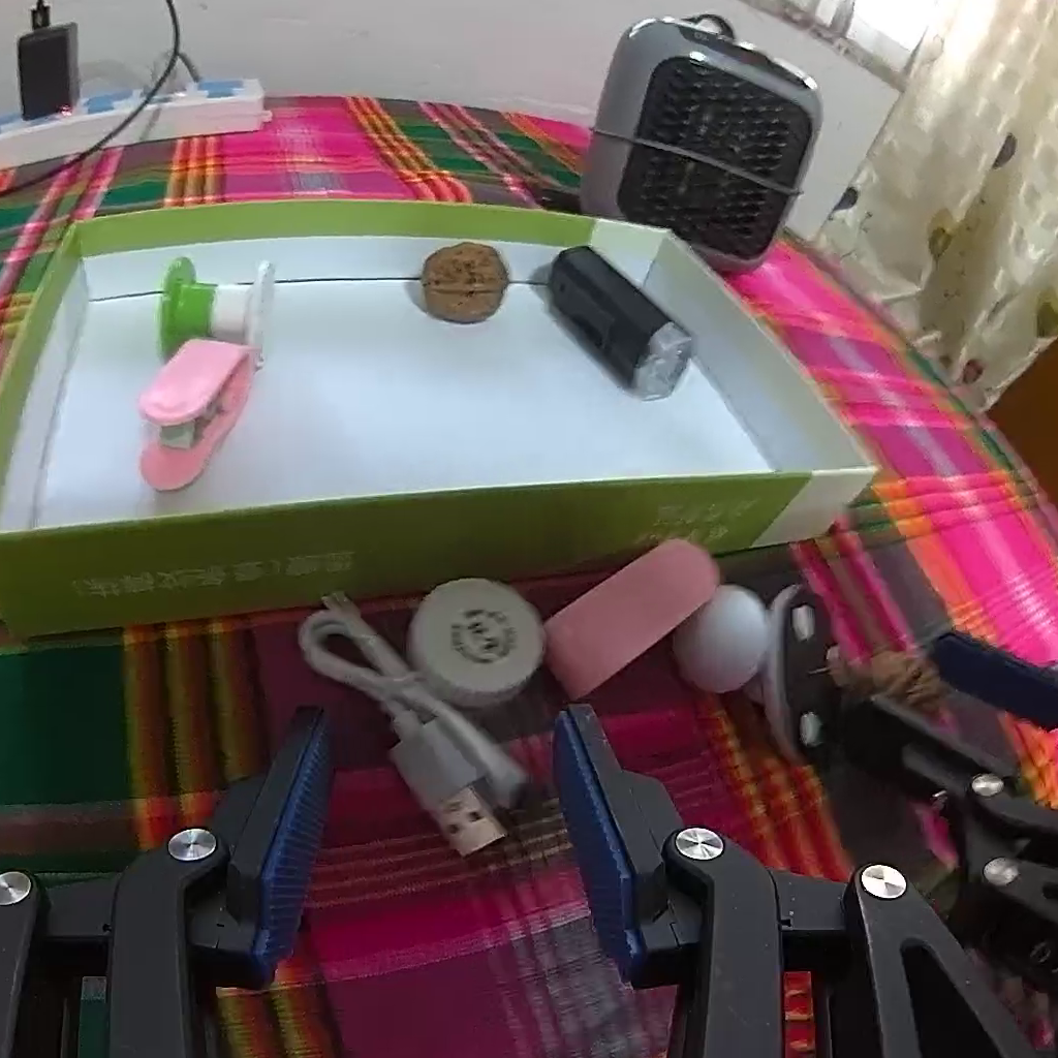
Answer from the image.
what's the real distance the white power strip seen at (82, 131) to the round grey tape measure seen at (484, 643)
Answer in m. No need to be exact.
0.41

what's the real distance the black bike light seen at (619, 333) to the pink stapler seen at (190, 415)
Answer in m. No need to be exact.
0.14

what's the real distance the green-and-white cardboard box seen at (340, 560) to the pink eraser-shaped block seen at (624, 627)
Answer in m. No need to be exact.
0.06

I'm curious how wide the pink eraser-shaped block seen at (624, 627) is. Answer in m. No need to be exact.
0.02

